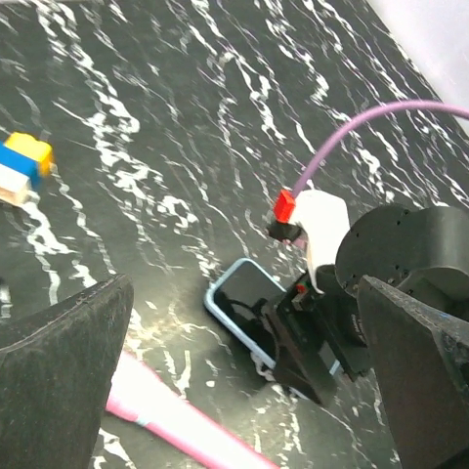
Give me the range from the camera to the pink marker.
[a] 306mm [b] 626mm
[a] 306mm
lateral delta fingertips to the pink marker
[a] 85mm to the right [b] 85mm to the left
[b] 85mm to the left
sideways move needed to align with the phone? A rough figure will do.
4mm to the left.
